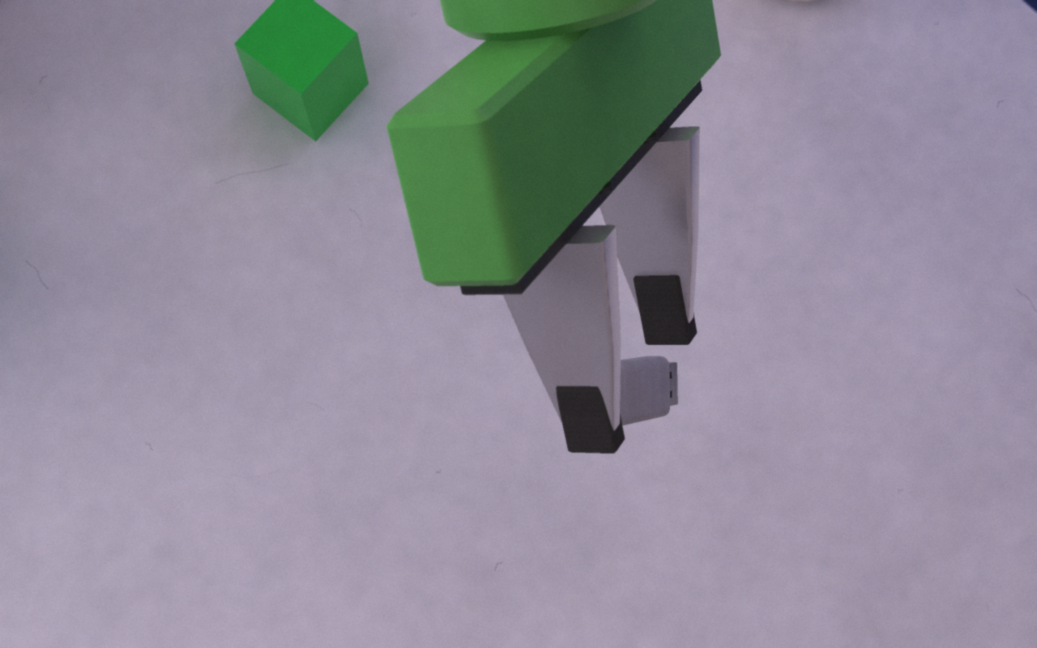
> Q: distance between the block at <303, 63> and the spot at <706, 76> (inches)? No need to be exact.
7 inches.
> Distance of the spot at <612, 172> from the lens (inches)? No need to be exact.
17 inches.
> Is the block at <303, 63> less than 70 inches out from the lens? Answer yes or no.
Yes.
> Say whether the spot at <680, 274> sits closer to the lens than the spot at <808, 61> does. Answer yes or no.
Yes.
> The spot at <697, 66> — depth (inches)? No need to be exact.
20 inches.
